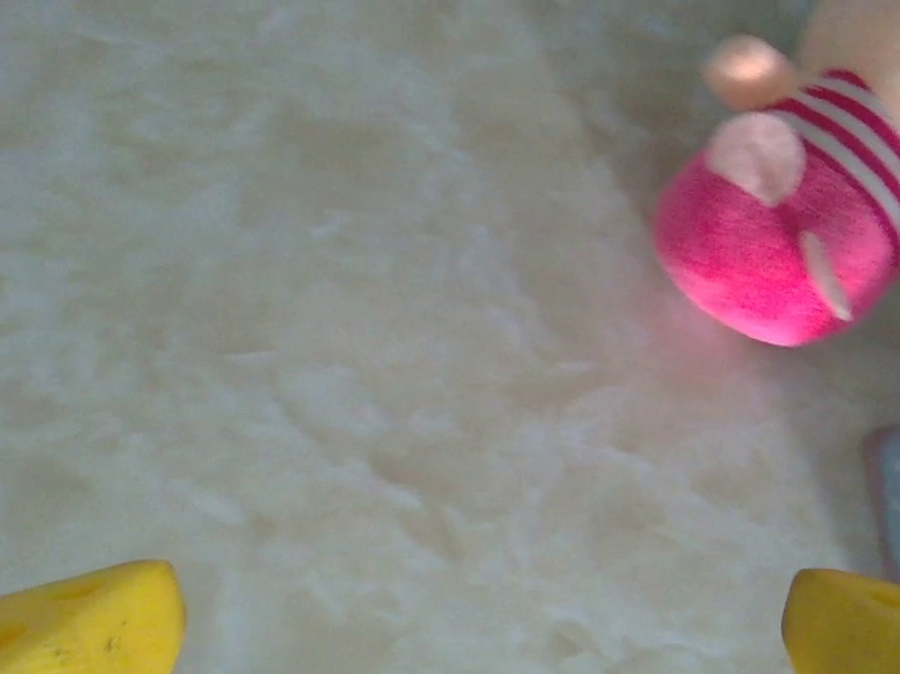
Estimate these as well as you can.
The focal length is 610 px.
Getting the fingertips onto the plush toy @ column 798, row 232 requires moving 104mm to the right, 27mm up and 131mm forward.
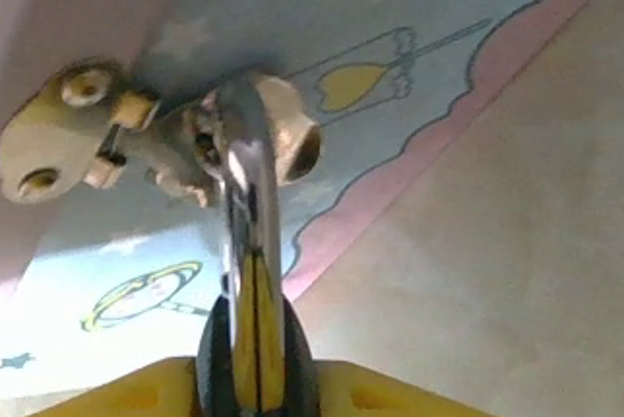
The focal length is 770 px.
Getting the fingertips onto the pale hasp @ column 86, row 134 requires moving 19mm to the left, 33mm up and 8mm forward.
